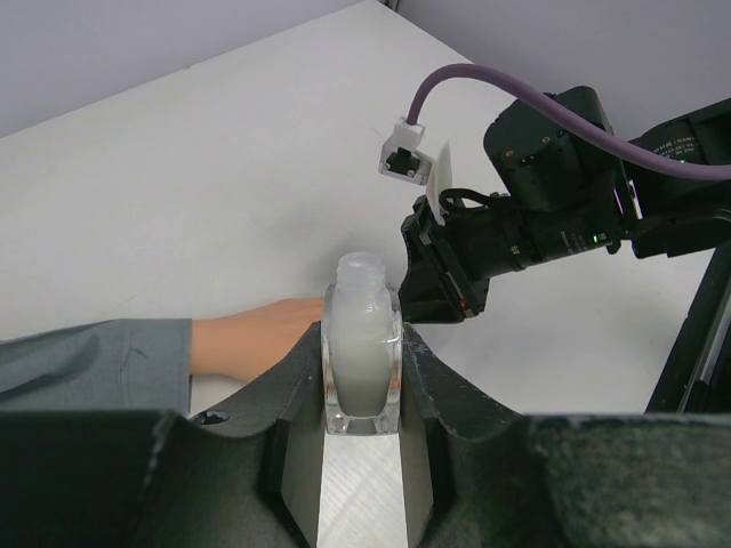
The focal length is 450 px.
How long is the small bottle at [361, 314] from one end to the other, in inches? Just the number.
2.0
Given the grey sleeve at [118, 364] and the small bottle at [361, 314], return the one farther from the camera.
grey sleeve
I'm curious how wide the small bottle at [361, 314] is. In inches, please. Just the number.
0.8
